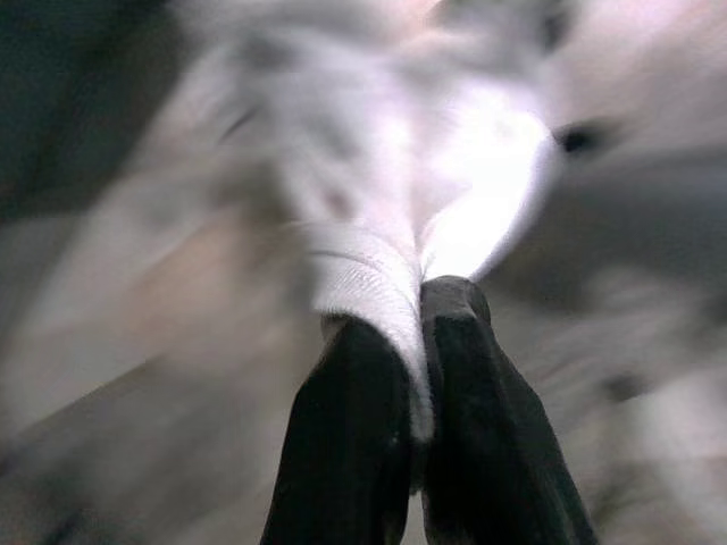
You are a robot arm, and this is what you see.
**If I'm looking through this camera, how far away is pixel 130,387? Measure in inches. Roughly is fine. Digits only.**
34

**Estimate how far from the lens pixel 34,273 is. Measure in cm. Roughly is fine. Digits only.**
84

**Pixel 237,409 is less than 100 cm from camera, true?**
yep

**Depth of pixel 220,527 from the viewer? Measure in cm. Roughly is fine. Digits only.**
89

